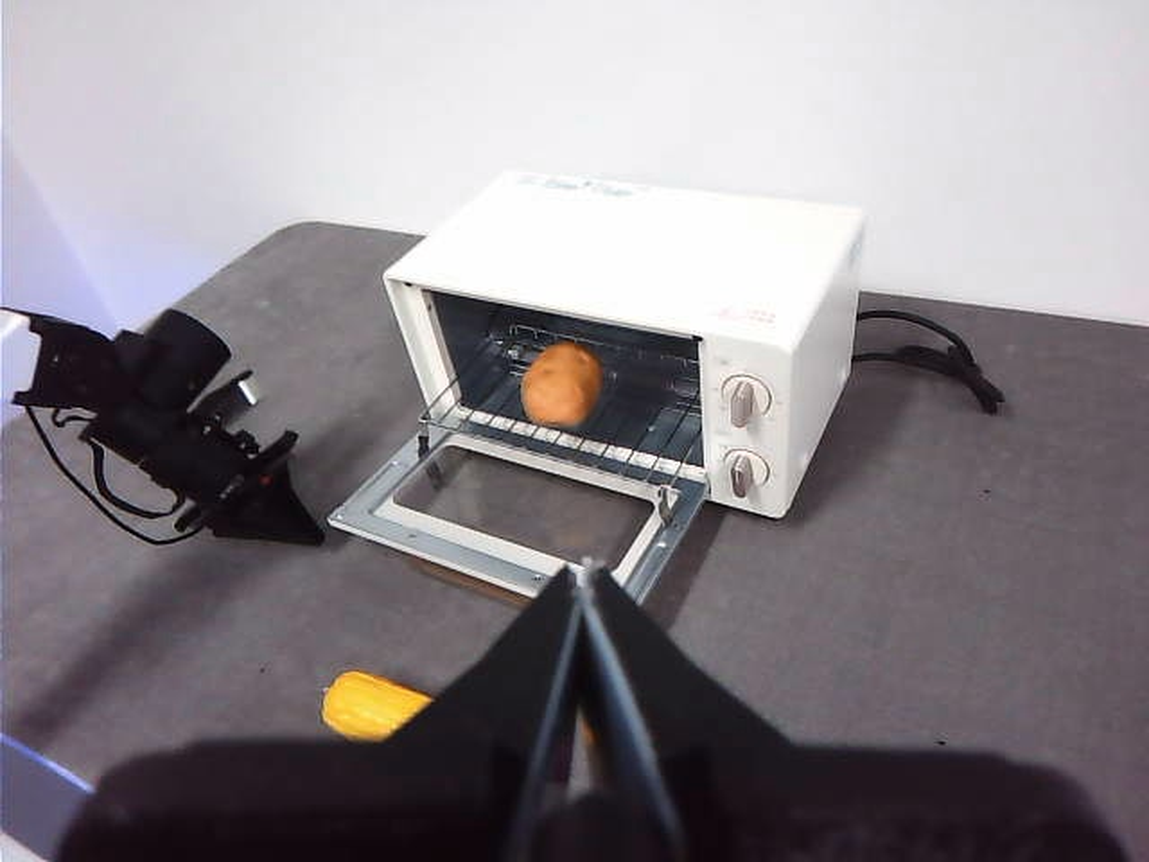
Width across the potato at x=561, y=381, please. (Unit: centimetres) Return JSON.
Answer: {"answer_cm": 6.7}
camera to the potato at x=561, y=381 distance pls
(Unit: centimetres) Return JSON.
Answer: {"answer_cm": 68.2}
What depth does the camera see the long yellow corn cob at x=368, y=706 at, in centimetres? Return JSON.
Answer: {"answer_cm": 56.5}
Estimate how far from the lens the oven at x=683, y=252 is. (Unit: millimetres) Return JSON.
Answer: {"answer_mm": 659}
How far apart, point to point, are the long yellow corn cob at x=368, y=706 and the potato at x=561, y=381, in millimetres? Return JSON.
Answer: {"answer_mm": 291}
